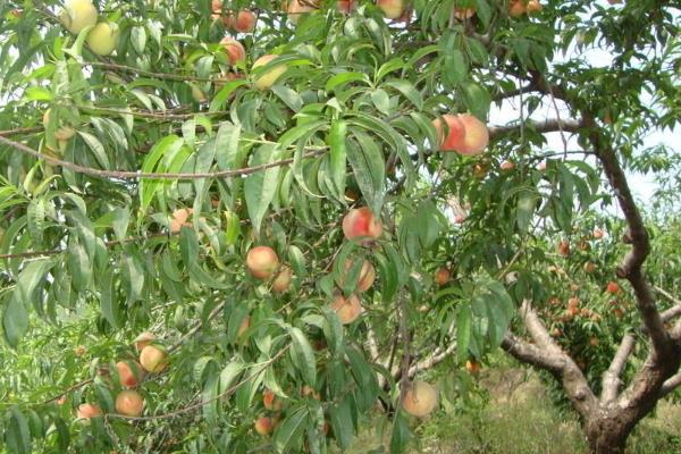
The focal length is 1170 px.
In three-dimensional space, how far apart are the ripe peach @ 361,225 and the green leaf @ 261,184?
approximately 45 centimeters

How much farther into the scene does the tree branch @ 616,370 lie than the green leaf @ 261,184?
approximately 305 centimeters

In this photo, does the ripe peach @ 361,225 lie less than 100 centimeters from the point the shot was taken from?
no

camera to pixel 80,243 distance pls
approximately 211 centimeters

Which sits further from the lens, pixel 133,371 or pixel 314,166?
pixel 133,371

